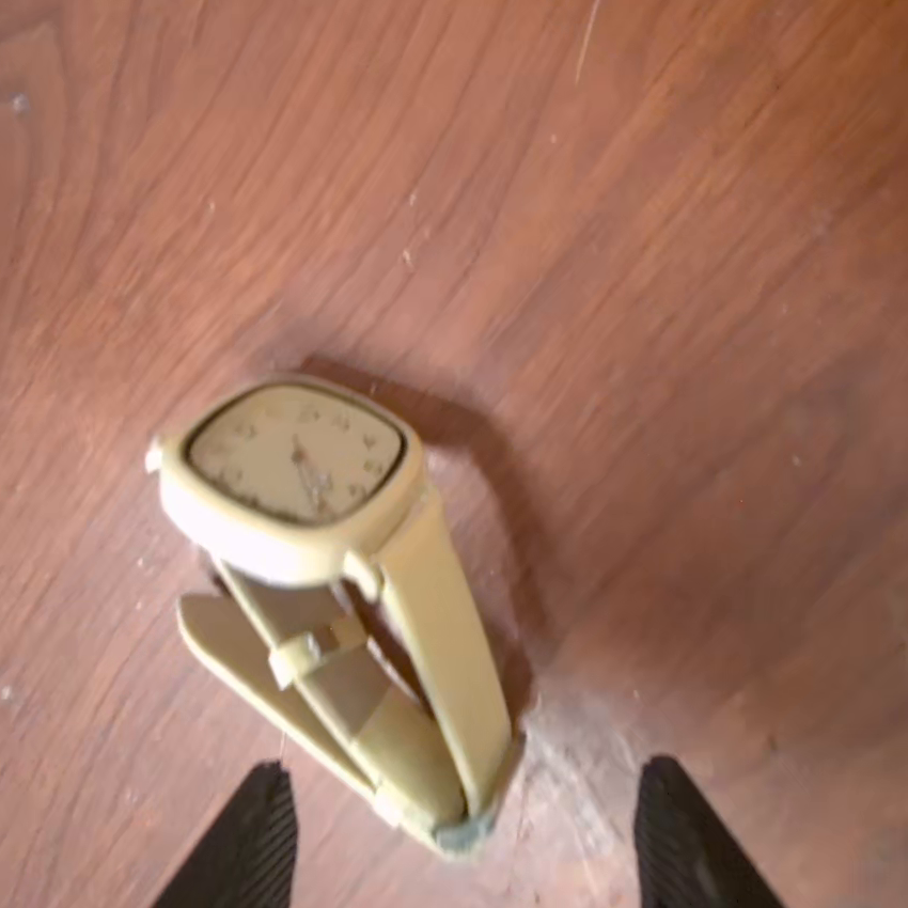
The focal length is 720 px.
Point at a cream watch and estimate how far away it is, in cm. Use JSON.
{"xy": [295, 485], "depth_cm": 10.2}
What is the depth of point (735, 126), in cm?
10.2
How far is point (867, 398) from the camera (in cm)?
10.3
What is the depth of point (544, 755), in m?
0.12
